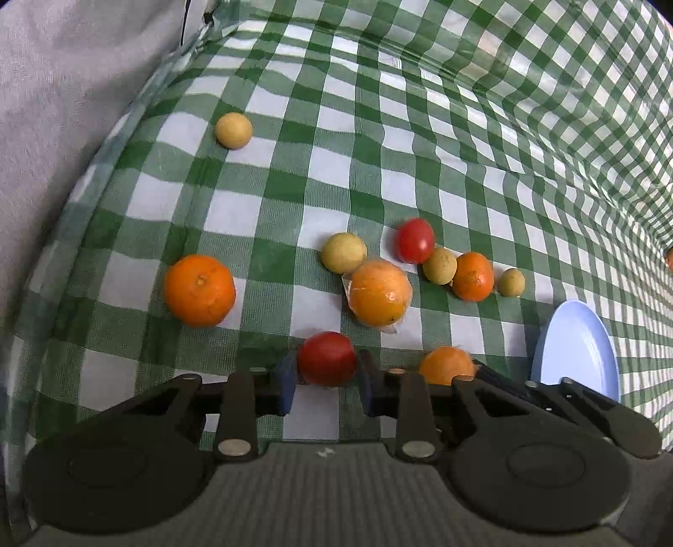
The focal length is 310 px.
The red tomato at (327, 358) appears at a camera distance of 141 mm.
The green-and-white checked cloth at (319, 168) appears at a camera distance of 230 mm.
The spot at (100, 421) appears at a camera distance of 57 mm.
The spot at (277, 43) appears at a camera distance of 284 mm.
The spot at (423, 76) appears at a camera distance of 345 mm.
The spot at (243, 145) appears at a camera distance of 212 mm.
